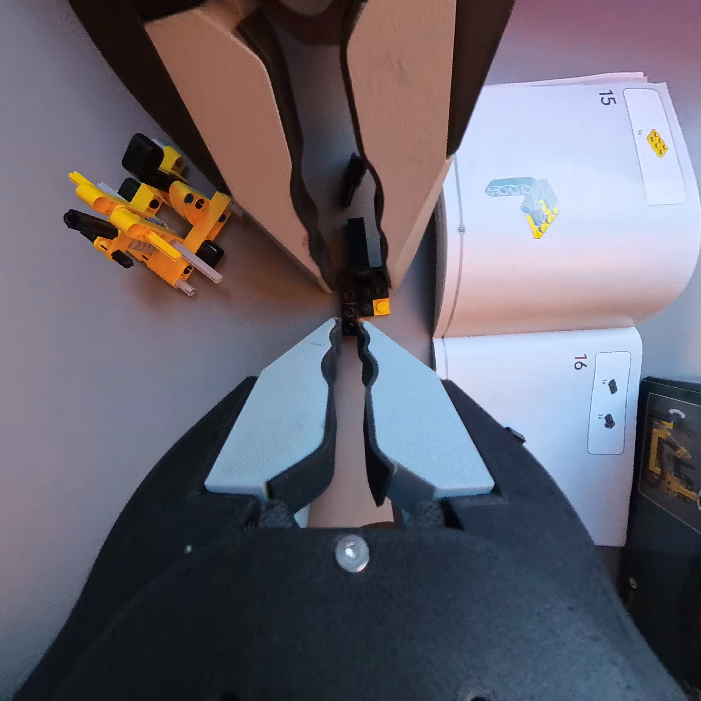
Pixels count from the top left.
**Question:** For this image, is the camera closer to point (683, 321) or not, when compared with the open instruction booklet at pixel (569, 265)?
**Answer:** nope

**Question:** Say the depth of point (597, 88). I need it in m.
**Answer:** Somewhere near 0.125 metres.

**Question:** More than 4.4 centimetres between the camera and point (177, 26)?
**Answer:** yep

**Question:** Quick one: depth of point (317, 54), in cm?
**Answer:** About 14.1 centimetres from the camera.

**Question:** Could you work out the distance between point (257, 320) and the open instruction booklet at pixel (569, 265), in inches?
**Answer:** Estimated: 5.7 inches.

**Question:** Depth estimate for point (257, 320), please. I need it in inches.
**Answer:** I'd estimate 6.2 inches.

